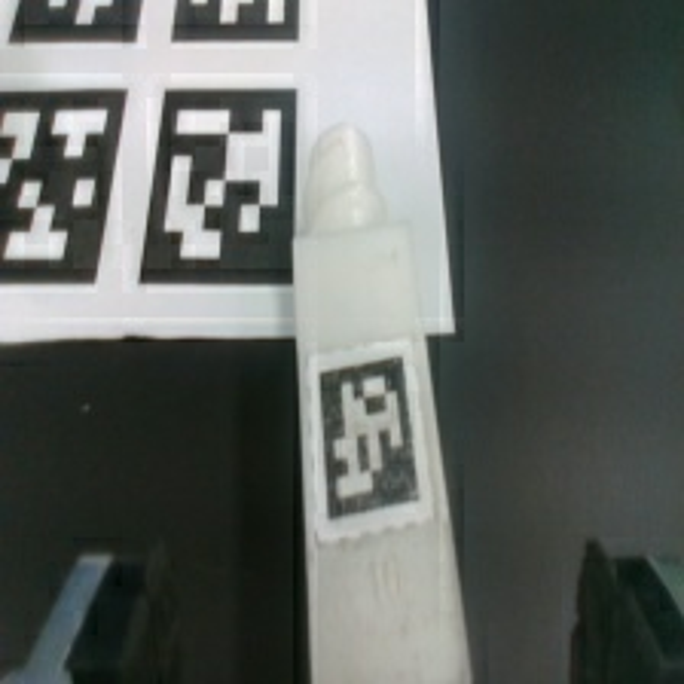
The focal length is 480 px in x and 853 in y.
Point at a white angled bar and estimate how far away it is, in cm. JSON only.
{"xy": [386, 606], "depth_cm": 9.5}
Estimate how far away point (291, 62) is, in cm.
18.1
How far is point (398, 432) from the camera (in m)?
0.11
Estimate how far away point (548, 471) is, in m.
0.14
